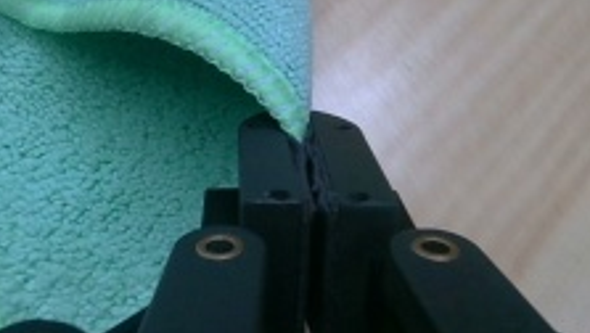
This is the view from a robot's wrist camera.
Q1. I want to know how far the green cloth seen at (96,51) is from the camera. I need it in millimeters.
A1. 126

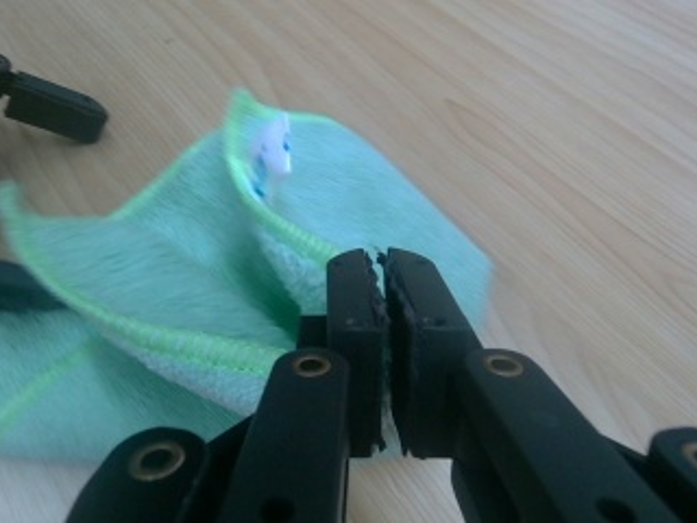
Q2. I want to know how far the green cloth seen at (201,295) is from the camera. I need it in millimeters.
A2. 187

